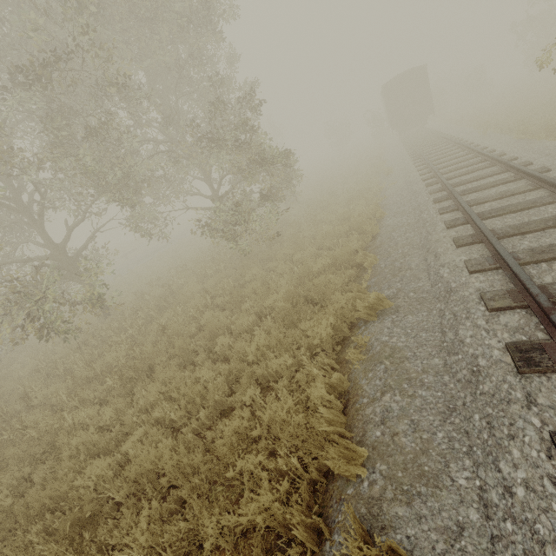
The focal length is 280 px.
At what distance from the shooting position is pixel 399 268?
18.9ft

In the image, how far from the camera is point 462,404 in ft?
9.28

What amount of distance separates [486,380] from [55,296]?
10.00m

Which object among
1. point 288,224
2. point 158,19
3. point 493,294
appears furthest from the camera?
point 288,224

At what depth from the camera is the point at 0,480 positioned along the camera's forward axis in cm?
480

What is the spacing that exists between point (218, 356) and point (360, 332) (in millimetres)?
3455

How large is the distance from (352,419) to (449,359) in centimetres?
139

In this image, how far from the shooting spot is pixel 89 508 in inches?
137

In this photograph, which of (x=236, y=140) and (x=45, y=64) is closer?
(x=45, y=64)

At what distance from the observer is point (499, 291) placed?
3.76m

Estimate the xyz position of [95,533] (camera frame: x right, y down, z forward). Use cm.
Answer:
(-236, 331, 360)

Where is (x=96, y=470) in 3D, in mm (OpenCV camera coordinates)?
(-2675, 2842, 4105)

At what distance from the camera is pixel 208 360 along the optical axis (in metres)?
6.57

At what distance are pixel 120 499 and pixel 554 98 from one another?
2529 centimetres

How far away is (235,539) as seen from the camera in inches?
119

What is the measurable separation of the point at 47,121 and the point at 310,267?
336 inches

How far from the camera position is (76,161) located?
8414mm

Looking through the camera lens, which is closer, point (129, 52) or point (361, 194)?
point (129, 52)

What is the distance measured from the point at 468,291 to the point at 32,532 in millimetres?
6813

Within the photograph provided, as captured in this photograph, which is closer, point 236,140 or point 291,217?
point 236,140

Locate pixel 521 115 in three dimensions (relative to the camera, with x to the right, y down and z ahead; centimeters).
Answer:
(1241, -829, 1416)

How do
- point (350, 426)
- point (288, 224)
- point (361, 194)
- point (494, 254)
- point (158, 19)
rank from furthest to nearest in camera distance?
point (288, 224)
point (361, 194)
point (158, 19)
point (494, 254)
point (350, 426)
